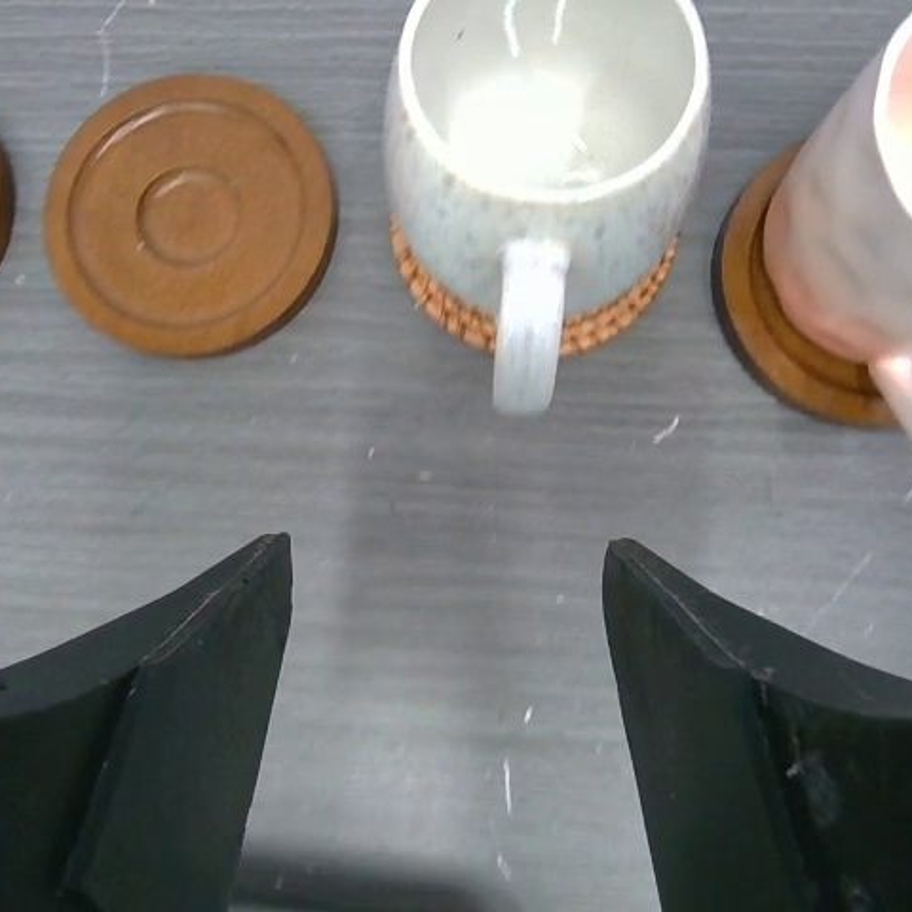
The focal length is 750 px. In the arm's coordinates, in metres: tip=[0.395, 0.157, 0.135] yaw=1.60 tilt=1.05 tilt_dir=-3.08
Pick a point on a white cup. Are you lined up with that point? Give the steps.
White cup: at (548, 122)
Where the gripper would land if lowered vertically: (465, 573)
Error right in the picture ≈ 0.028 m
Error up in the picture ≈ 0.135 m
Picture right, in the arm's axes = (cos(yaw), sin(yaw)) = (cos(1.60), sin(1.60)) = (-0.029, 1.000)
Picture up, in the arm's axes = (-sin(yaw), cos(yaw)) = (-1.000, -0.029)
Move = error right · picture right + error up · picture up = 0.028 · (-0.029, 1.000) + 0.135 · (-1.000, -0.029) = (-0.136, 0.024) m
Goal = tip + move = (0.395, 0.157) + (-0.136, 0.024) = (0.259, 0.181) m
Length of the move = √((-0.136)² + 0.024²) = 0.138 m
Lined up (within 0.02 m)? 0.138 ≥ 0.02, so no
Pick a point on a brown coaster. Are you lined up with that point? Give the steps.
Brown coaster: at (189, 217)
Where the gripper would land if lowered vertically: (465, 573)
Error right in the picture ≈ -0.102 m
Error up in the picture ≈ 0.131 m
Picture right, in the arm's axes = (cos(yaw), sin(yaw)) = (cos(1.60), sin(1.60)) = (-0.029, 1.000)
Picture up, in the arm's axes = (-sin(yaw), cos(yaw)) = (-1.000, -0.029)
Move = error right · picture right + error up · picture up = -0.102 · (-0.029, 1.000) + 0.131 · (-1.000, -0.029) = (-0.128, -0.106) m
Goal = tip + move = (0.395, 0.157) + (-0.128, -0.106) = (0.267, 0.051) m
Length of the move = √((-0.128)² + (-0.106)²) = 0.166 m
Lined up (within 0.02 m)? 0.166 ≥ 0.02, so no
